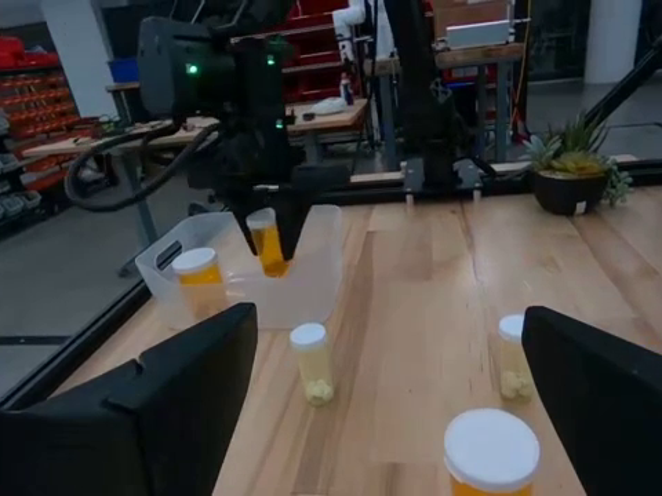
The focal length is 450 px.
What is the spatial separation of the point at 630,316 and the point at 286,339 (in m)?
0.317

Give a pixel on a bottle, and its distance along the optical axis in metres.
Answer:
[202,276], 0.459 metres

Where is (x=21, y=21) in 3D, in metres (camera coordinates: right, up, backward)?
(-2.729, 2.006, -4.112)

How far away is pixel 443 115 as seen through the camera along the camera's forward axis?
25.75 inches

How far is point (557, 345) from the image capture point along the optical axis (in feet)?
0.292

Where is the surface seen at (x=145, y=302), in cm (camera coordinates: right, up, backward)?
(-22.1, -6.5, -54.7)

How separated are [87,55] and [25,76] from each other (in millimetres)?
530

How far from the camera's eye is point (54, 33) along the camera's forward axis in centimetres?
410.0

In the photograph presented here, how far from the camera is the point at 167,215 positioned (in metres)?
3.483

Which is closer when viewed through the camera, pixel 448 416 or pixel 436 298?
pixel 448 416

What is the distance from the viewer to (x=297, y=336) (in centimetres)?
32.8

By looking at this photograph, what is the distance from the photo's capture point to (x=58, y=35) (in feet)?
13.455

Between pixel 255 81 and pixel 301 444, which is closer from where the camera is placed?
pixel 301 444

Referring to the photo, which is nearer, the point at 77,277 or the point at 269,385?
the point at 269,385

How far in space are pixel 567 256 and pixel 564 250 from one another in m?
0.017

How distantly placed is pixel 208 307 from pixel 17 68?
4.550 metres

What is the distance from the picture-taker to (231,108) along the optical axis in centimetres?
40.4

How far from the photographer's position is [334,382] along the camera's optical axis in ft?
1.203
